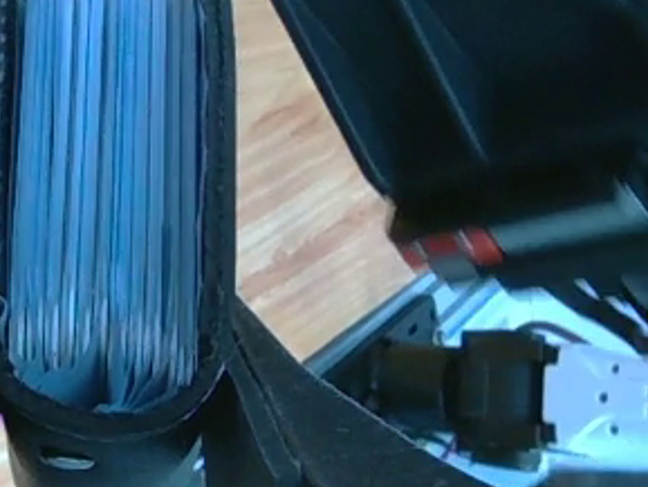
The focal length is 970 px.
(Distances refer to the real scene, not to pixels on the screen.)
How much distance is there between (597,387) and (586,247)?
1.495 feet

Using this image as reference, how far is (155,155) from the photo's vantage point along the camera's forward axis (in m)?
0.111

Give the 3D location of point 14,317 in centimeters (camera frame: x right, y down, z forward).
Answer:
(-3.4, 0.8, 10.5)

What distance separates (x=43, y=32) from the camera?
0.114m

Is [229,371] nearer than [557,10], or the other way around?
[229,371]

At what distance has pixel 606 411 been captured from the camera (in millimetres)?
624

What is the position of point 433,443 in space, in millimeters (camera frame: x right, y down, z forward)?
(71, 137, 716)

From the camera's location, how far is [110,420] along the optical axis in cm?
9.7

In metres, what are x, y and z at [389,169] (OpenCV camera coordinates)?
(0.012, -0.016, 0.210)

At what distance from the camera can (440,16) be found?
186 mm

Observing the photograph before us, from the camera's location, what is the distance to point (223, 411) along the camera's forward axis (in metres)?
0.094

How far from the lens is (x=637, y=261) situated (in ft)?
0.634

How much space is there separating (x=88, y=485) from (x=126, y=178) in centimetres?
3.4

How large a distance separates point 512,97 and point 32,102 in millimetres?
108

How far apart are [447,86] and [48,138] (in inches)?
3.95

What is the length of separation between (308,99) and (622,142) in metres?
0.504

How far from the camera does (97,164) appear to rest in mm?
110

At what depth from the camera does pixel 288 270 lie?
65.7 cm

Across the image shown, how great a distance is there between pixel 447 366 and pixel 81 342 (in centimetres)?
61.5
